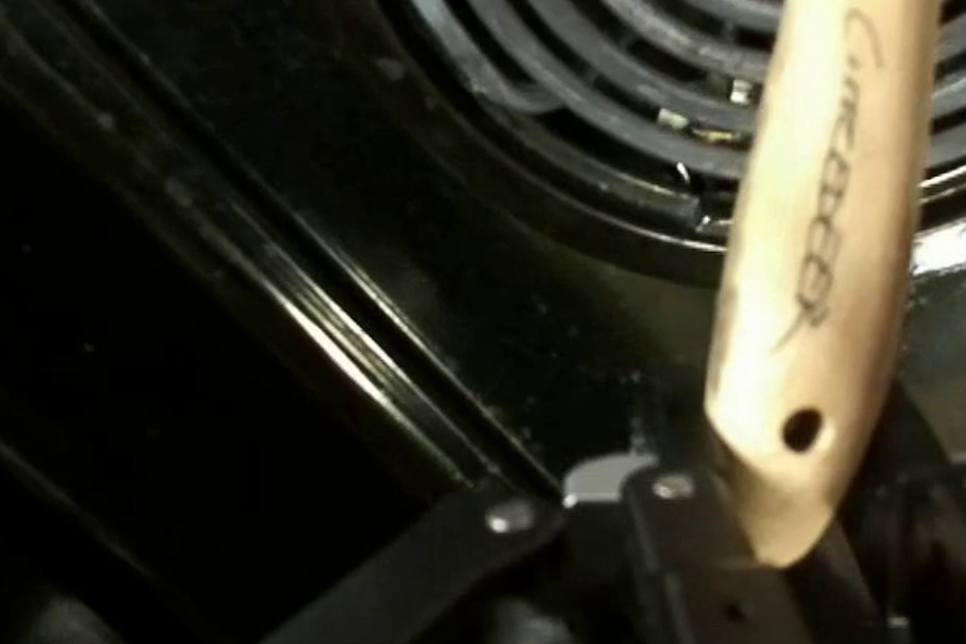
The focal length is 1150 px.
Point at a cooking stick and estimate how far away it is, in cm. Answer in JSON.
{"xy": [819, 249], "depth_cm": 13.6}
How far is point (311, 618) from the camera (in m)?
0.10
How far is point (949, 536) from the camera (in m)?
0.12
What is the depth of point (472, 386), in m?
0.31
